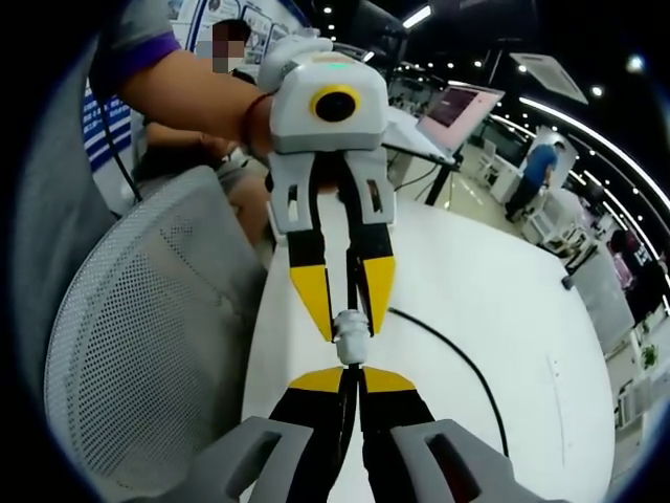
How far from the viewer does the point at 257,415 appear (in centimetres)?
17.6

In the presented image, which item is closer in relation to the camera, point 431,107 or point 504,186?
point 431,107

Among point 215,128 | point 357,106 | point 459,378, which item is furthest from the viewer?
point 459,378

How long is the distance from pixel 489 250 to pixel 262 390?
0.604m

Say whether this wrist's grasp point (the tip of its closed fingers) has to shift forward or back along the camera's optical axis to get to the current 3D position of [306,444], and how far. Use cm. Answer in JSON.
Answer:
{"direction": "back", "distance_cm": 8.3}

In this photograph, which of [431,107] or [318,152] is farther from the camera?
[431,107]

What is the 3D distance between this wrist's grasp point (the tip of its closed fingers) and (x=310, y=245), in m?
0.075

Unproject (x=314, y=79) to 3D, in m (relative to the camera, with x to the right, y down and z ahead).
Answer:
(-0.016, -0.096, 0.087)

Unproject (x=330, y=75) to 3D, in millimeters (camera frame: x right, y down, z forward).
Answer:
(-8, -98, 88)

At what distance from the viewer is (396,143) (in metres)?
0.461

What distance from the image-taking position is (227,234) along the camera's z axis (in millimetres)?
244

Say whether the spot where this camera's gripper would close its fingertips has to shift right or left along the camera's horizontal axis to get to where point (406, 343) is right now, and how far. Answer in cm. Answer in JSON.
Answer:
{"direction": "right", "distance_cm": 8.1}

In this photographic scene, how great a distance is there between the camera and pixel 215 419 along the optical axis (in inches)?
6.19

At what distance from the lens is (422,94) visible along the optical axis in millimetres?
3896

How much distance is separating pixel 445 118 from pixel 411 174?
1454mm

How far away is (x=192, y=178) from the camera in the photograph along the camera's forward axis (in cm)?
18.2

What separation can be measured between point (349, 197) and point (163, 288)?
7.25 inches

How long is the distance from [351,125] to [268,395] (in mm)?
256

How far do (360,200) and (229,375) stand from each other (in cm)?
22.8

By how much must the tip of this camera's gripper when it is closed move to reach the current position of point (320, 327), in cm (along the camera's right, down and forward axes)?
(-1.8, -2.3, 0.0)

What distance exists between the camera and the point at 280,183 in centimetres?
13.8

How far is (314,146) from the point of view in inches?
5.36

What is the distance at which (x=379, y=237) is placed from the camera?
0.457 feet

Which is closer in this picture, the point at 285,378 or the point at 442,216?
the point at 285,378

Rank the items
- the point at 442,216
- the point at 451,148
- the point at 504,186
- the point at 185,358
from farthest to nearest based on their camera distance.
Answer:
the point at 504,186 > the point at 442,216 > the point at 451,148 > the point at 185,358

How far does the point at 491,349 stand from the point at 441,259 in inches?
8.21

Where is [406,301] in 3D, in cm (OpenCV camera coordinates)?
(9.6, 6.3, 33.2)
